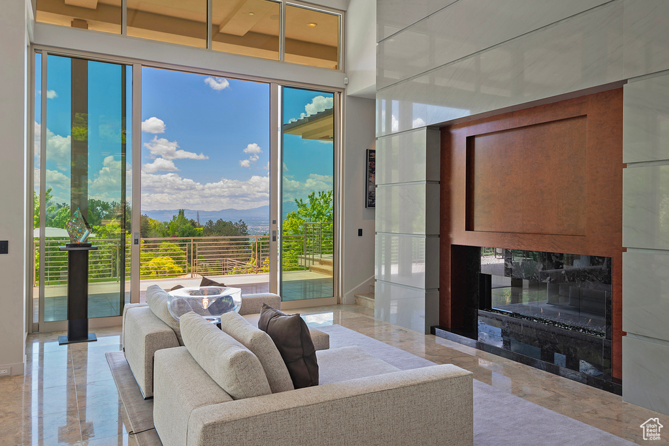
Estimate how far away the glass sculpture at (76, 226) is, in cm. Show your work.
Endpoints: (70, 216), (86, 241)
Real span ≈ 29.4 cm
Span in pixels = √((86 − 70)² + (241 − 216)²) = 30 px
Focal length ≈ 460 px
Depth = focal length × real span / span in pixels = 460 × 29.4 / 30 = 450.8 cm
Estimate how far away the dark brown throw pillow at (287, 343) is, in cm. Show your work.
Endpoints: (265, 303), (314, 385)
Real span ≈ 43.5 cm
Span in pixels = √((314 − 265)² + (385 − 303)²) = 96 px
Depth = focal length × real span / span in pixels = 460 × 43.5 / 96 = 208.4 cm
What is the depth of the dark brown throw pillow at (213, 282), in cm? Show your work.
Endpoints: (199, 284), (224, 284)
Real span ≈ 21.4 cm
Span in pixels = 224 − 199 = 25 px
Depth = focal length × real span / span in pixels = 460 × 21.4 / 25 = 393.8 cm
